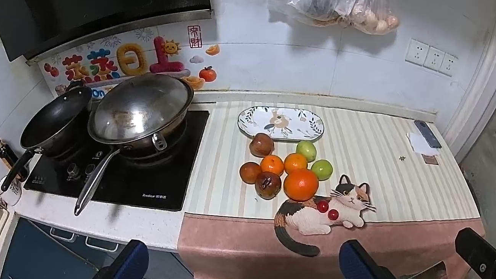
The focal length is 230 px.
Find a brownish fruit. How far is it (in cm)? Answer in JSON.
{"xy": [260, 146], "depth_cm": 62.1}
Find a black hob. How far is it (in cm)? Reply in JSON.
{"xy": [155, 183], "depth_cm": 60.6}
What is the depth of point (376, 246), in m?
0.475
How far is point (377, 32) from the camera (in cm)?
49.4
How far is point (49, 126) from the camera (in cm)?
68.9
